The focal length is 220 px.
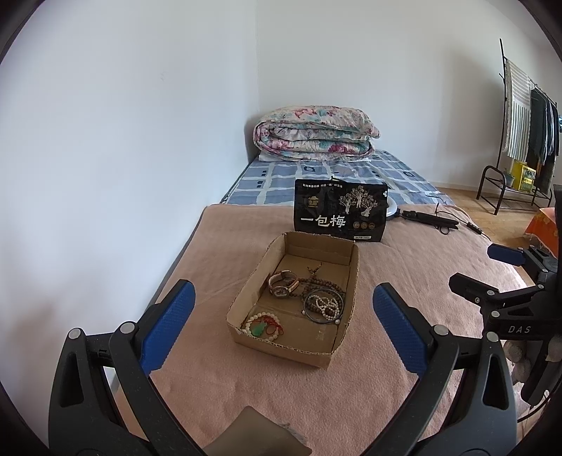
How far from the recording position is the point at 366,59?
123.4 cm

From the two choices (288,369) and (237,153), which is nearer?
(288,369)

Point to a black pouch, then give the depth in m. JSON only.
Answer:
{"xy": [340, 214], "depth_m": 0.522}

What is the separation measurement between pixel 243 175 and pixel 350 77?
115.9cm

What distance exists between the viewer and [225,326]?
0.336m

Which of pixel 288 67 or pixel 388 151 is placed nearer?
pixel 288 67

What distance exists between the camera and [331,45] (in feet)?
3.961

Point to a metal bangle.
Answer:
(308, 312)

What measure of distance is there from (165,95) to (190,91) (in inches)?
5.29

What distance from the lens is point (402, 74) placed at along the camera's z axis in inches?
49.28

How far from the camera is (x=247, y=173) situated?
1.083 meters

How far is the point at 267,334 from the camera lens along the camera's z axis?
31.7cm

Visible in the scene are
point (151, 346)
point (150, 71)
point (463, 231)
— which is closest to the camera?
point (151, 346)

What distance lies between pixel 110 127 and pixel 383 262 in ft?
2.031

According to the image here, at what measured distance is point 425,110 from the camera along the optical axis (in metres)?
1.373

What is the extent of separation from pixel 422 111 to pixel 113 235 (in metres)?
2.081

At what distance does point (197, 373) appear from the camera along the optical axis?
0.255 m

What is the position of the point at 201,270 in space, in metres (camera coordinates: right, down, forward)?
(-0.181, 0.110, 0.458)

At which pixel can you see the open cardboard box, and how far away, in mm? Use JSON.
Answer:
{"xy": [246, 298], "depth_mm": 346}

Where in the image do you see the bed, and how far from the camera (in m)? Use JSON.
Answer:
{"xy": [374, 383], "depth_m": 0.230}

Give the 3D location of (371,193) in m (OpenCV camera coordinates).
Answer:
(0.218, -0.068, 0.496)
